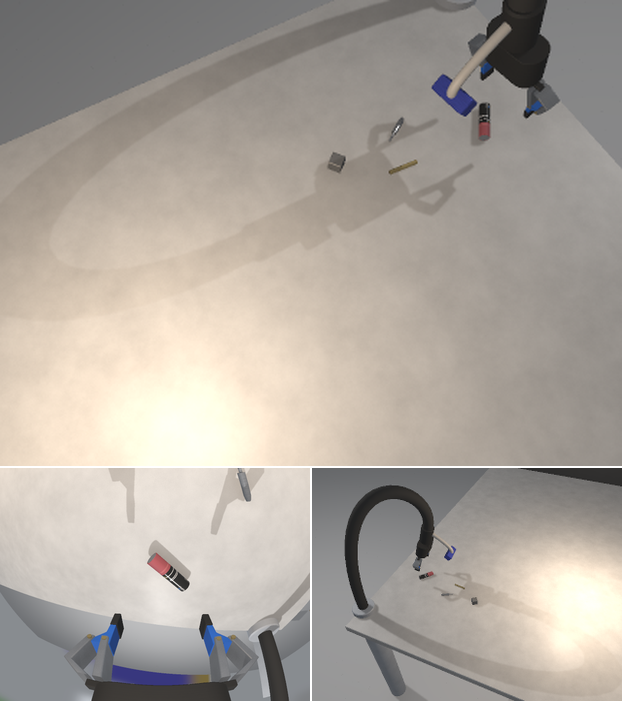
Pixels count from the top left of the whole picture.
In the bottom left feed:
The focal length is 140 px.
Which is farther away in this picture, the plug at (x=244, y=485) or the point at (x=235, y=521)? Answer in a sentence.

Seen from the camera, of the plug at (x=244, y=485) and the point at (x=235, y=521) the further one is the point at (x=235, y=521).

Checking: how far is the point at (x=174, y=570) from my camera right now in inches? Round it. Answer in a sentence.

The z-distance from the camera to the point at (x=174, y=570) is 7 in.

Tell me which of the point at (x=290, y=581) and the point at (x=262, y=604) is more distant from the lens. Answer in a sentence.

Of the point at (x=290, y=581) and the point at (x=262, y=604), the one sitting further away is the point at (x=262, y=604).

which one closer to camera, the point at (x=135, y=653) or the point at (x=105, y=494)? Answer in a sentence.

Measured from the camera, the closer of the point at (x=135, y=653) and the point at (x=105, y=494) is the point at (x=105, y=494).

